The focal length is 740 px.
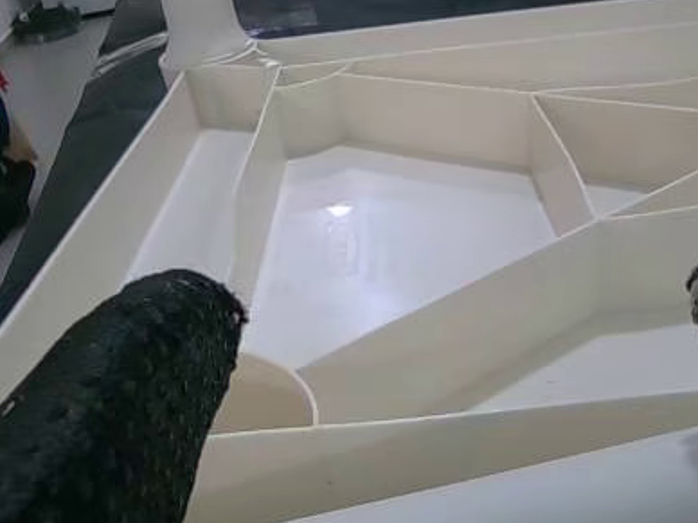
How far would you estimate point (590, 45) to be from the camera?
0.327m

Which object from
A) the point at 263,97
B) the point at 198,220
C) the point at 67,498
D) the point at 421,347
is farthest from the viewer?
the point at 263,97

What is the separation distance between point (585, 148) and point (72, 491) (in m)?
0.245

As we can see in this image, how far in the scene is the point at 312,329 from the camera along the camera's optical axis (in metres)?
0.227

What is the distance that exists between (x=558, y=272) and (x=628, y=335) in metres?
0.024

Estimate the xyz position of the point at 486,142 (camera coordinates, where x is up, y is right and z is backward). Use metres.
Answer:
(0.050, 0.059, -0.301)

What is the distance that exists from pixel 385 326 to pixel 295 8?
46.4cm

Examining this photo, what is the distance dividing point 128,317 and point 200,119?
30.9 cm

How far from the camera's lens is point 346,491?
5.39 inches

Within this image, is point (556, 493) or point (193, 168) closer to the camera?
point (556, 493)

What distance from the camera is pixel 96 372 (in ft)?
0.243

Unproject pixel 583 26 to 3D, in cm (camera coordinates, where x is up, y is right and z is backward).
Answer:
(11.8, 11.8, -35.2)

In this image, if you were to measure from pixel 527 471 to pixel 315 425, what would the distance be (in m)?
0.046

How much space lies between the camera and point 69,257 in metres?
0.240

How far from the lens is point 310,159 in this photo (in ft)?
1.093

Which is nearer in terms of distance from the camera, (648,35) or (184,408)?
(184,408)

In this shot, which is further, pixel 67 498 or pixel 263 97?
pixel 263 97

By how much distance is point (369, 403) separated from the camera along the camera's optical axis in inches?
6.55

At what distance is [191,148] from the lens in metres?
0.357

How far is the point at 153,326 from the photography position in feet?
0.274

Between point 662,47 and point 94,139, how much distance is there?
294mm

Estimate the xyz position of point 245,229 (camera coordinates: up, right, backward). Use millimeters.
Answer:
(12, -35, -260)

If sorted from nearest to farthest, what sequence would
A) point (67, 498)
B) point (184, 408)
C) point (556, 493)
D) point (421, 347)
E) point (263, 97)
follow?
point (67, 498) < point (184, 408) < point (556, 493) < point (421, 347) < point (263, 97)
